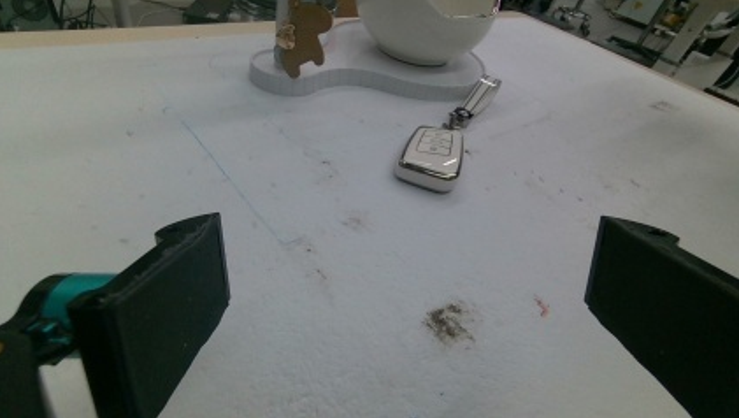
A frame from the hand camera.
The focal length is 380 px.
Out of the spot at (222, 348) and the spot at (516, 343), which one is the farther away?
spot at (516, 343)
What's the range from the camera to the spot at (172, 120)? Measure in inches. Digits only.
9.7
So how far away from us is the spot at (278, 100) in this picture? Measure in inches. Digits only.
11.5
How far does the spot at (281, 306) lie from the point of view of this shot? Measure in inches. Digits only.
6.4
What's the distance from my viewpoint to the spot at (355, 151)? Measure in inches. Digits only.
10.3
